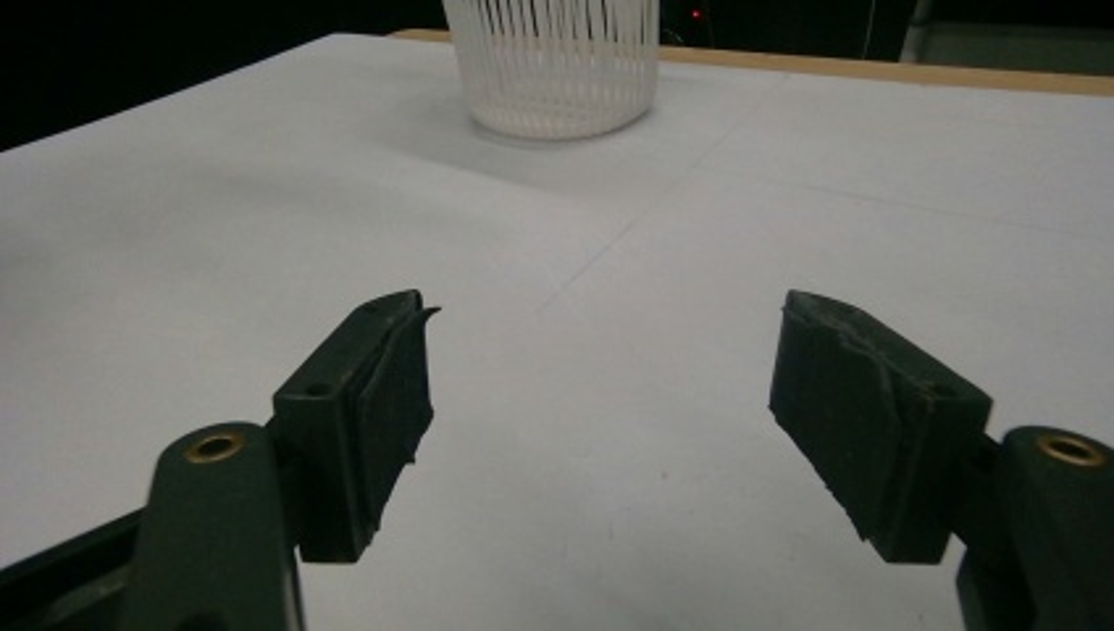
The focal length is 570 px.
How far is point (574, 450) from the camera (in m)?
0.171
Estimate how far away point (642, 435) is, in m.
0.172
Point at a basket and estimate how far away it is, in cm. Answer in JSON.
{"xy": [553, 67], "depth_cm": 30.3}
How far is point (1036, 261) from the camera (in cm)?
20.7
